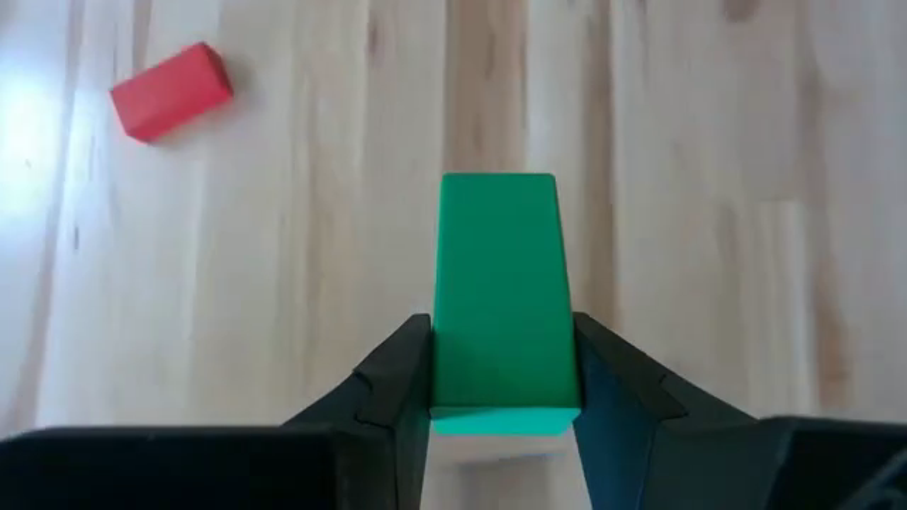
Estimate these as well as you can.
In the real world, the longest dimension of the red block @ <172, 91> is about 7 centimetres.
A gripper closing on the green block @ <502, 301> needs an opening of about 3 centimetres.
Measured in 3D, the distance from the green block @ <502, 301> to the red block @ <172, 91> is 24 centimetres.
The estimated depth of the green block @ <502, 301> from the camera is 10 centimetres.
